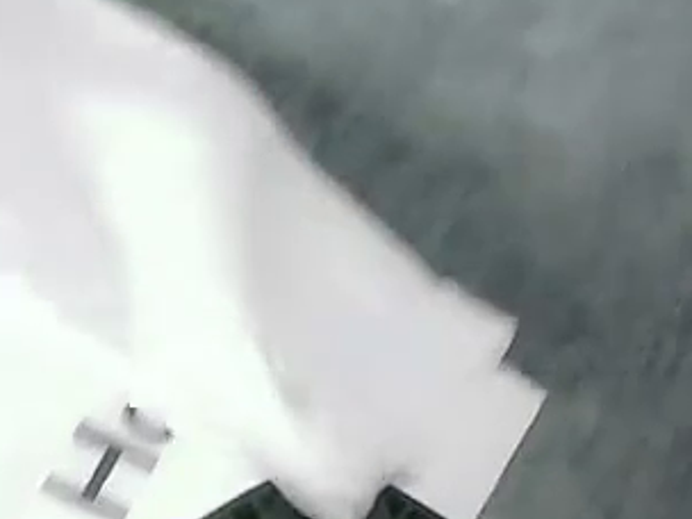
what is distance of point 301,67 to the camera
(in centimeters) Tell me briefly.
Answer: The z-distance from the camera to point 301,67 is 23.5 cm.
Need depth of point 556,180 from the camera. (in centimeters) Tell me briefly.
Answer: Point 556,180 appears at a camera distance of 24.0 cm.
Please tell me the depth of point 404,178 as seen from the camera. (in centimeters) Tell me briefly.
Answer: Seen from the camera, point 404,178 lies at a depth of 23.7 cm.
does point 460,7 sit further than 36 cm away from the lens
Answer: No
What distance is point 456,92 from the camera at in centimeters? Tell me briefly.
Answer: In camera coordinates, point 456,92 has a depth of 23.9 cm.
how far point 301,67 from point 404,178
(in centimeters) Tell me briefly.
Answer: The real-world distance between point 301,67 and point 404,178 is approximately 3.4 cm.
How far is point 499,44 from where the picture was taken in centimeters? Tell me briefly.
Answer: The camera is separated from point 499,44 by 24.1 cm.
